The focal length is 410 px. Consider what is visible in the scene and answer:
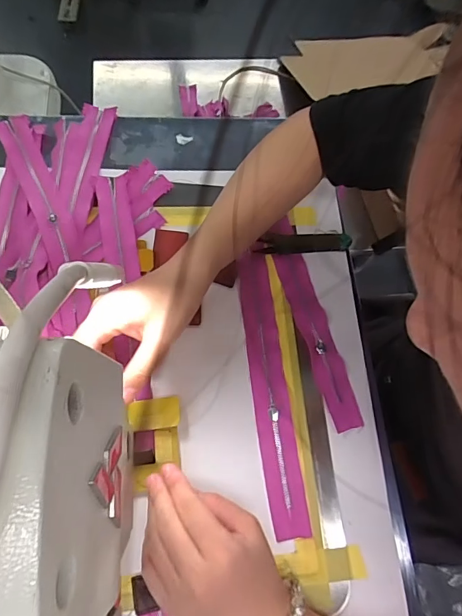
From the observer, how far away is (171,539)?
0.270 meters

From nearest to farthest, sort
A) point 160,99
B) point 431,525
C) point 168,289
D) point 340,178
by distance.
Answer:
point 168,289, point 340,178, point 431,525, point 160,99

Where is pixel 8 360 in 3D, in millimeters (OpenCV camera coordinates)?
(-62, 14, 115)

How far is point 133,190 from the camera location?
43.9 centimetres

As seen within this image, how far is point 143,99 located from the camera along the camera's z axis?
83.4 centimetres

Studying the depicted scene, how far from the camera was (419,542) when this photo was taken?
1.591ft

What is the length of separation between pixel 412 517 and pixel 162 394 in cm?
33.9

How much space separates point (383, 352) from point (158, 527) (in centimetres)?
38.7

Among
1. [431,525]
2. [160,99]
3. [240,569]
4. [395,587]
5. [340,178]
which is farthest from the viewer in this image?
[160,99]

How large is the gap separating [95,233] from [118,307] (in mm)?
148

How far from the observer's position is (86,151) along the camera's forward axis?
1.485 ft

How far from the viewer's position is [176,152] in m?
0.477

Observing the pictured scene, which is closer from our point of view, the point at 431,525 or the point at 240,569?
the point at 240,569

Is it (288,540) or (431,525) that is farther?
(431,525)

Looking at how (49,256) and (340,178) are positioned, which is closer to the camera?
(49,256)

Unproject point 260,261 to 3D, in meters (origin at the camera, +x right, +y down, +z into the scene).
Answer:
(0.031, -0.049, 0.434)

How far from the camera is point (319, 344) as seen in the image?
401mm

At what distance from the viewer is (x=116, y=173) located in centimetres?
45.6

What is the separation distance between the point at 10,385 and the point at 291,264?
0.354m

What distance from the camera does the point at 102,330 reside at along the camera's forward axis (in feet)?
0.970

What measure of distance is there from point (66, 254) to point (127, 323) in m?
0.127

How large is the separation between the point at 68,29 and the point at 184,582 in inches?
83.87

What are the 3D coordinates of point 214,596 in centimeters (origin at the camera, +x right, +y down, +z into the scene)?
(-1.0, 17.7, 25.5)
